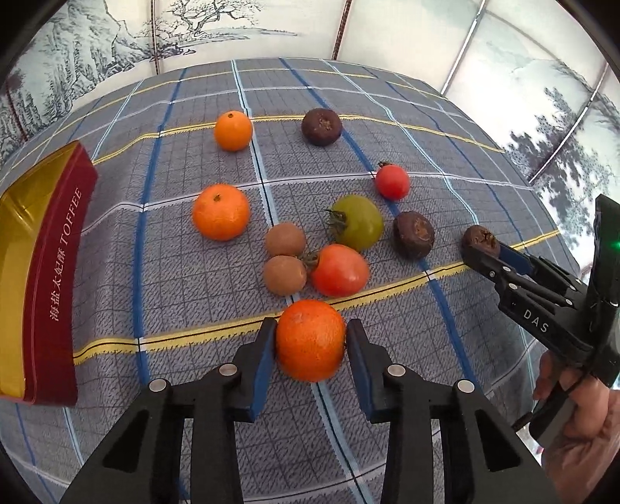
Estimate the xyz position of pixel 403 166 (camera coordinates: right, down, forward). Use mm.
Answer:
(102, -105, 232)

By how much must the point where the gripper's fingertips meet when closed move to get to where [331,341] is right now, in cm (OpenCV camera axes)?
(0.9, 0.1, -2.9)

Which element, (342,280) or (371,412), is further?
(342,280)

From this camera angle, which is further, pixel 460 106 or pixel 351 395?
pixel 460 106

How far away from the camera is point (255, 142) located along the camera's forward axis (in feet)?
0.693

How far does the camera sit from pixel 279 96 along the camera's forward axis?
0.888ft

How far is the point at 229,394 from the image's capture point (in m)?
0.068

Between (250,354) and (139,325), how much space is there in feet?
0.296

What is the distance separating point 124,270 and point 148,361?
0.210 feet

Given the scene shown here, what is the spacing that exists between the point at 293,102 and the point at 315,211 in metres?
0.196

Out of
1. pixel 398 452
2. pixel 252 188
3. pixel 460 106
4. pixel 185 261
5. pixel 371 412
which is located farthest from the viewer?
pixel 460 106

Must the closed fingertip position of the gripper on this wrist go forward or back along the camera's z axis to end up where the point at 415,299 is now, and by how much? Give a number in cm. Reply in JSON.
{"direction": "forward", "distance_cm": 2.8}

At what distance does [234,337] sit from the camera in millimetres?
128

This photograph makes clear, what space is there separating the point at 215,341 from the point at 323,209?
0.123 metres

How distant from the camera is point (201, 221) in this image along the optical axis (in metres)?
0.135

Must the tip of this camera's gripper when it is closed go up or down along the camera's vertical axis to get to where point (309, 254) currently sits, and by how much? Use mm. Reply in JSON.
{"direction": "up", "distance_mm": 39}

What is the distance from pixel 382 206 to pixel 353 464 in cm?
19.5

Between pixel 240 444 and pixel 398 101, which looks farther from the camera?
pixel 398 101

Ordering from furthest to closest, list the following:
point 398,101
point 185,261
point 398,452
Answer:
point 398,101 > point 185,261 > point 398,452

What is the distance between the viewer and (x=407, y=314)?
0.501ft

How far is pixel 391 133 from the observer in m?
0.264

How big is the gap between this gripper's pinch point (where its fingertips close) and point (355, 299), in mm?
38

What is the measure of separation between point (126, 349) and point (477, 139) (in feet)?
1.973

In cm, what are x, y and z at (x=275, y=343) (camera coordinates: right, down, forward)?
(-1.7, 3.8, 10.7)

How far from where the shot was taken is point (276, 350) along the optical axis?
0.106m

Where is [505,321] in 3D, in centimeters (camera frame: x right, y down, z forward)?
(18.2, 5.6, 16.2)

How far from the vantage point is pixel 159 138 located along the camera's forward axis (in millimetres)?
198
